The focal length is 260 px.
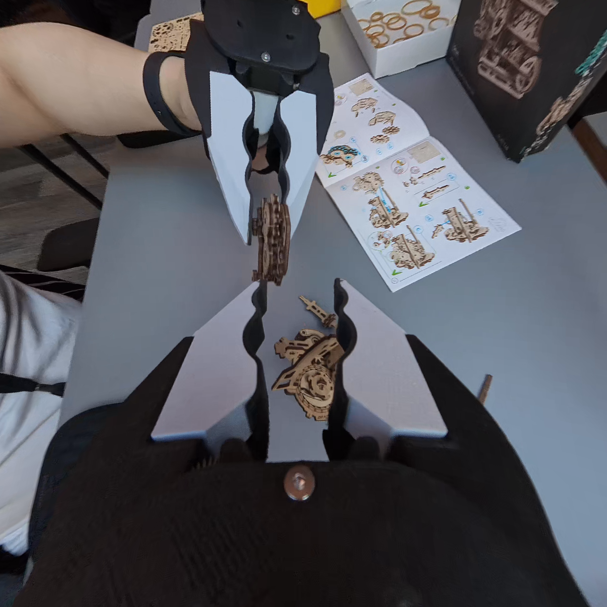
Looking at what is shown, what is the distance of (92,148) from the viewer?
1620mm

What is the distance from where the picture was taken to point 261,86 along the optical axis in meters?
0.176

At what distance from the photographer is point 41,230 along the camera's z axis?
56.58 inches

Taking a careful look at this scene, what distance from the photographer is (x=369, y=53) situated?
348 millimetres

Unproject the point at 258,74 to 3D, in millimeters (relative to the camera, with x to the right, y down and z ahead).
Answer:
(-29, -148, 166)

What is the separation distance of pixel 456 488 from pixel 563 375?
23.8 cm

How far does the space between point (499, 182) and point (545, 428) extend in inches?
9.39

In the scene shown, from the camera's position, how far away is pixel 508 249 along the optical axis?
249 millimetres

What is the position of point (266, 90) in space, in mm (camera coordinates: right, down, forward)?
(-25, -148, 179)

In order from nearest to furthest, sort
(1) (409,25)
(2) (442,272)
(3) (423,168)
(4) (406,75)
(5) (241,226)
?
(5) (241,226), (2) (442,272), (3) (423,168), (4) (406,75), (1) (409,25)

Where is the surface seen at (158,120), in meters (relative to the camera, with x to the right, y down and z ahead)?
(-0.151, -0.190, 0.268)

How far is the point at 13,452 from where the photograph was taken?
294 millimetres

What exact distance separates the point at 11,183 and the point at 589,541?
2.672 m

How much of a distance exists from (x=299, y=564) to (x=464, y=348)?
23.4 cm

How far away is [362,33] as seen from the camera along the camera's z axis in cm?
35.1

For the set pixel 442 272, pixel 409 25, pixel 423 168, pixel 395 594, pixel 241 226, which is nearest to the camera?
pixel 395 594

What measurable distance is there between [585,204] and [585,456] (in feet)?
0.749

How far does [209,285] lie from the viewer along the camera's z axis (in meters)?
0.291

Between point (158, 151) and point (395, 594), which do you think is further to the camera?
point (158, 151)

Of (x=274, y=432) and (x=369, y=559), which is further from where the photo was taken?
(x=274, y=432)

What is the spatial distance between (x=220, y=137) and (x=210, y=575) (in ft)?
0.604

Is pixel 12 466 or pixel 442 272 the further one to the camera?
pixel 12 466

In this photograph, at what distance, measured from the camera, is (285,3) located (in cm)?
16.4
